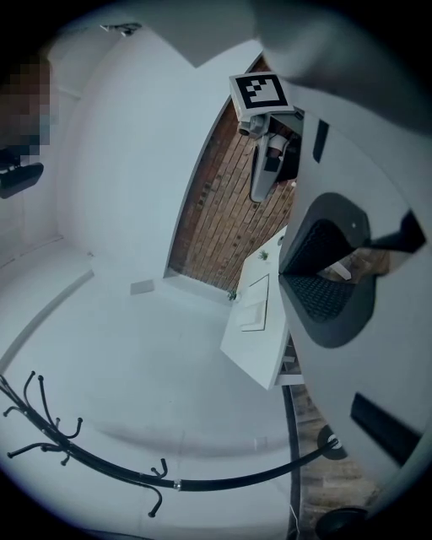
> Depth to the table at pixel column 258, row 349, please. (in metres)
0.49
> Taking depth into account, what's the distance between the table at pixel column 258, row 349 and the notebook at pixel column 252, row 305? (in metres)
0.25
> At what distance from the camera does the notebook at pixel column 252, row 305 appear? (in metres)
0.69
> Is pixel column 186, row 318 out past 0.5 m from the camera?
Yes
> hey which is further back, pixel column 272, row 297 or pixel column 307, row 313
pixel column 272, row 297
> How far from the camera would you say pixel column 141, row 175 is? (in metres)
0.74
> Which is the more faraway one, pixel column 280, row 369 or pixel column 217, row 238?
pixel column 217, row 238
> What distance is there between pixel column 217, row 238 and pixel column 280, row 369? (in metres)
1.01
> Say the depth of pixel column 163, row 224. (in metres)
0.92
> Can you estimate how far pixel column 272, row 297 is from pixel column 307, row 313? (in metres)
0.56
